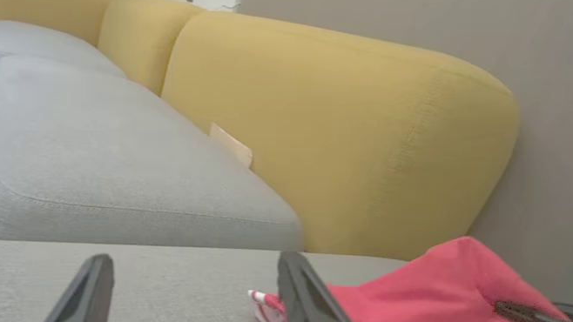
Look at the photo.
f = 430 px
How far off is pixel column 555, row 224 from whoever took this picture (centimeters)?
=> ~85.8cm
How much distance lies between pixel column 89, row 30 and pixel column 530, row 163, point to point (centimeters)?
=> ~246.4cm
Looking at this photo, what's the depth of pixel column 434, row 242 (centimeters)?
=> ~88.6cm
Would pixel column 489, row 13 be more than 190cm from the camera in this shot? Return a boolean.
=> false
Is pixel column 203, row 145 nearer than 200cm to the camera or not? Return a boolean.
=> true
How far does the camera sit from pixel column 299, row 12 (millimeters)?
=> ~1573mm
